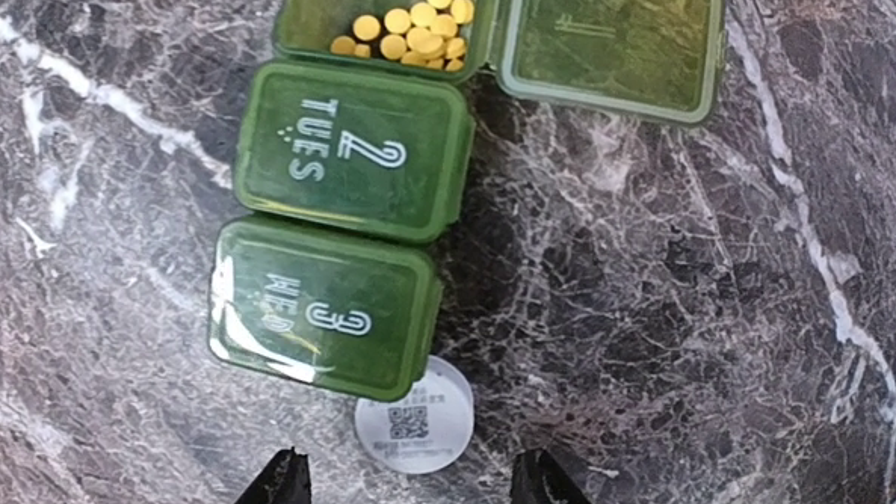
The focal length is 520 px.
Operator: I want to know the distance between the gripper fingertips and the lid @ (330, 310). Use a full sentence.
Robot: From the fingertips, the distance to the lid @ (330, 310) comes to 3.8 cm.
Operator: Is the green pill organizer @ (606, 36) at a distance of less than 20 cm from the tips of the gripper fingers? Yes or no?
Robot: Yes
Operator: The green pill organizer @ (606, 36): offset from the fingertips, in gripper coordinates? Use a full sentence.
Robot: The gripper should go 3.5 cm to the right, 7.9 cm up and 2.7 cm forward.
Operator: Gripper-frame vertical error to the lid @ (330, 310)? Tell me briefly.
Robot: The gripper should go 3.4 cm up.
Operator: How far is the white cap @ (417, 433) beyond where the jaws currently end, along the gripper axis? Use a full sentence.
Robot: Along the gripper's pointing direction, the white cap @ (417, 433) lies ahead of the fingertips by 1.1 cm.
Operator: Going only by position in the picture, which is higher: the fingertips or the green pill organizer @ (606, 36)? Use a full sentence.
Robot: The green pill organizer @ (606, 36) is higher in the picture.
